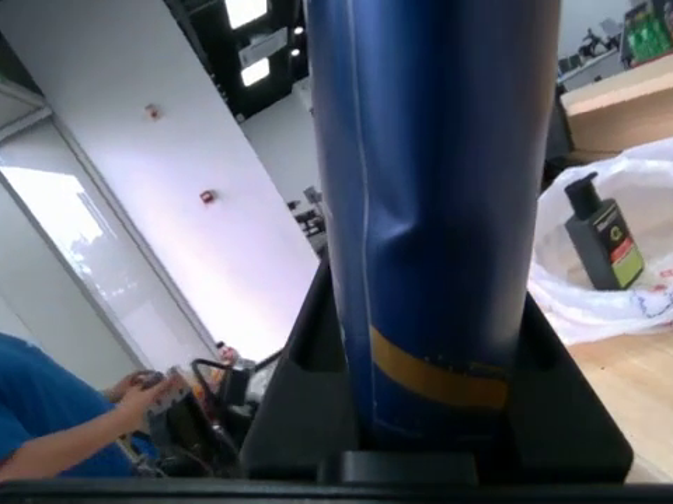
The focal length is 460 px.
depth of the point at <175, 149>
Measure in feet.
approx. 11.1 ft
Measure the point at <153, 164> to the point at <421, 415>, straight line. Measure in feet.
approx. 11.9 ft
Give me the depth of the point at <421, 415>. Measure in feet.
approx. 0.2 ft
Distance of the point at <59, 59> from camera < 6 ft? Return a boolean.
false
